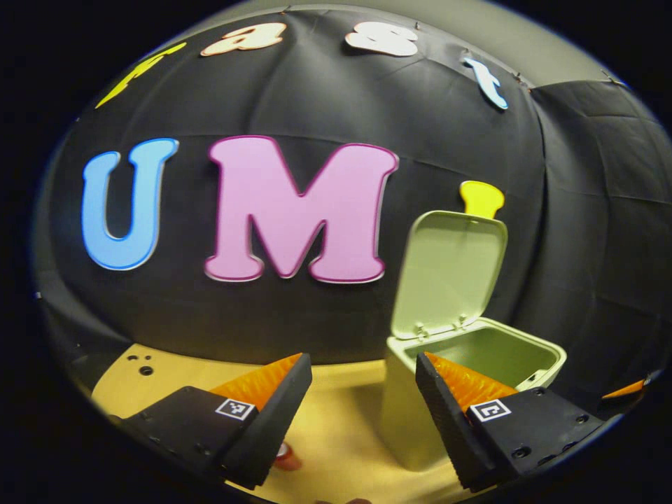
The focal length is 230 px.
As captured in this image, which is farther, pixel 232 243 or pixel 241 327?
pixel 241 327

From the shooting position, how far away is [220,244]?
15.38 inches

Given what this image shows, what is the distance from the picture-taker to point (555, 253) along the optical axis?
46.3 centimetres

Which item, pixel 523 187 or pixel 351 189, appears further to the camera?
pixel 523 187

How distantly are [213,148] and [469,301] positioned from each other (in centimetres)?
55.5

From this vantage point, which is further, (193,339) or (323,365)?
(323,365)

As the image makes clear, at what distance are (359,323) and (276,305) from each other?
0.197 m

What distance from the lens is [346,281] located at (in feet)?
1.494

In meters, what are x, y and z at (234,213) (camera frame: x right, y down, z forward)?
(-0.190, -0.080, 0.381)

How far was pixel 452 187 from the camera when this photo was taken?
439mm

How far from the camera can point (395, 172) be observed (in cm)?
41.5

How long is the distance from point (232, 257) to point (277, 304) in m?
0.144

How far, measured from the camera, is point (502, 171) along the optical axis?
453 millimetres

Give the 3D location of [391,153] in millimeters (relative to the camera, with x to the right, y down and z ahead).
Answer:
(107, -228, 404)

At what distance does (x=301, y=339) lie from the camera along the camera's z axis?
1.607 feet

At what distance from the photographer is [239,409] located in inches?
2.54

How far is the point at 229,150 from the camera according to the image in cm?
34.9

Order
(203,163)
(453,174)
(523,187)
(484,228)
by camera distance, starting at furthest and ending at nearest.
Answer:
1. (523,187)
2. (453,174)
3. (203,163)
4. (484,228)

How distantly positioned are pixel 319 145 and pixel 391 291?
1.256 ft

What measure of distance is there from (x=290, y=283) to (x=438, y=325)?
28.8cm

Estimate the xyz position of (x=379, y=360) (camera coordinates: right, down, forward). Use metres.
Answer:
(0.121, 0.366, 0.582)

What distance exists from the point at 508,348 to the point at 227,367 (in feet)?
2.198

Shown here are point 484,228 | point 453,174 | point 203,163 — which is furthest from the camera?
point 453,174
